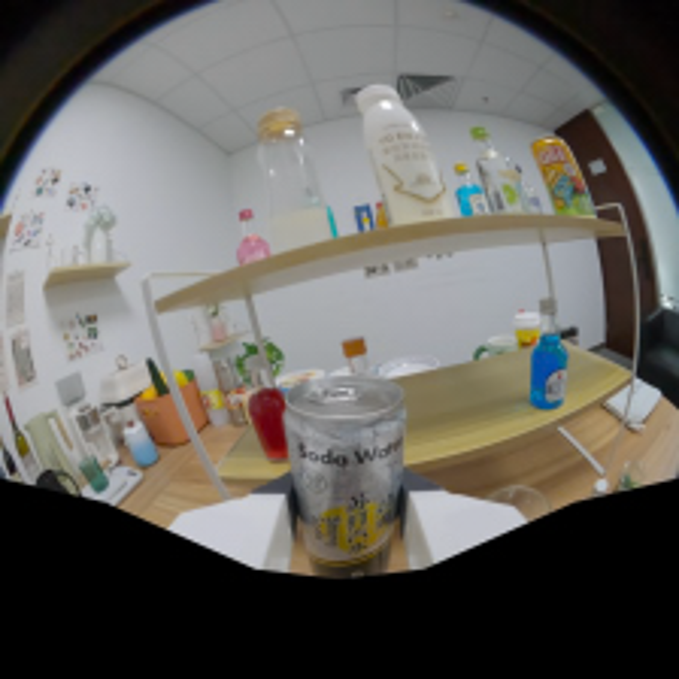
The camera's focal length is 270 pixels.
What depth does the camera see pixel (x=498, y=444) at, in metres? Leave out the unit.
0.17
Pixel (x=453, y=265) is how far from the camera, in metres? Leave out the unit.
1.84
How far is pixel (x=471, y=301) located from pixel (x=419, y=307), in metres? Leave out the unit.
0.43
Estimate how far from the lens pixel (x=365, y=501) is. [metres] Leave out the unit.
0.10
Who is nearer to the camera, pixel (x=395, y=159) or pixel (x=228, y=234)?
pixel (x=395, y=159)
